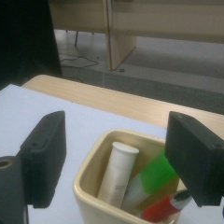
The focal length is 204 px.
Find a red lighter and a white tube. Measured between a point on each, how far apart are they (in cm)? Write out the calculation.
Red lighter: pixel (161, 208), depth ≈ 13.2 cm
White tube: pixel (115, 173), depth ≈ 19.2 cm
Offset across the image ≈ 2.6 cm
Depth offset = 19.2 - 13.2 = 6.0 cm
Distance = √(offset across the image² + depth offset²) = √(2.6² + 6.0²) = 6.5 cm
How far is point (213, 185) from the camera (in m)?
0.071
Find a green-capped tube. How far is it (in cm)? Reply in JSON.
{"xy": [149, 180], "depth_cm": 18.2}
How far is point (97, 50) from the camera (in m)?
2.345
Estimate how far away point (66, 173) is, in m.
0.302
